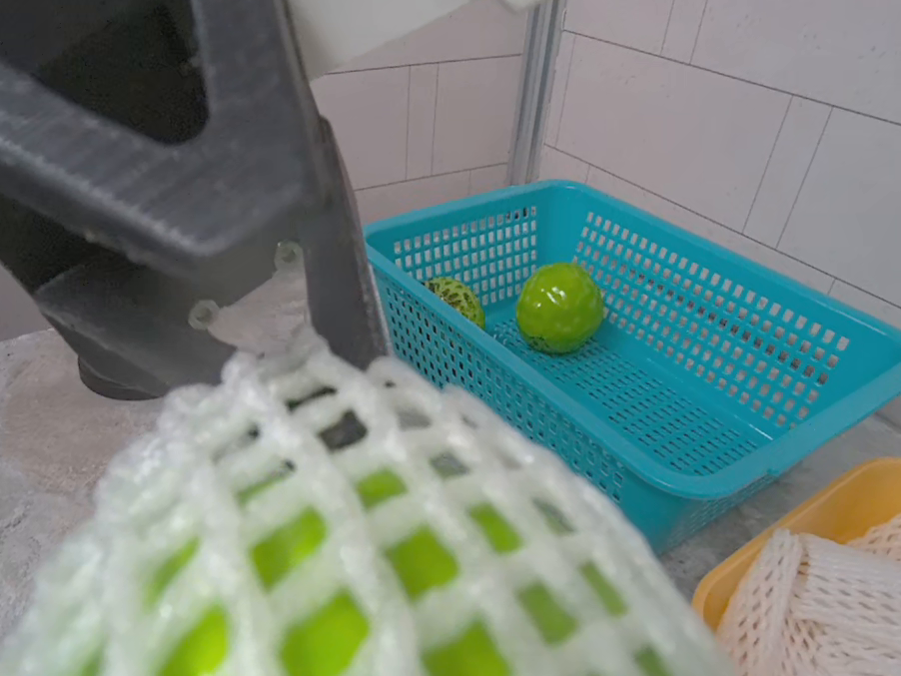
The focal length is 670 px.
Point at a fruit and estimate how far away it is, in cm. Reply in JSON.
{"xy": [558, 310], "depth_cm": 57.9}
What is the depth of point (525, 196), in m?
0.643
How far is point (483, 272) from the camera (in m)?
0.650
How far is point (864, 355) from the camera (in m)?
0.468
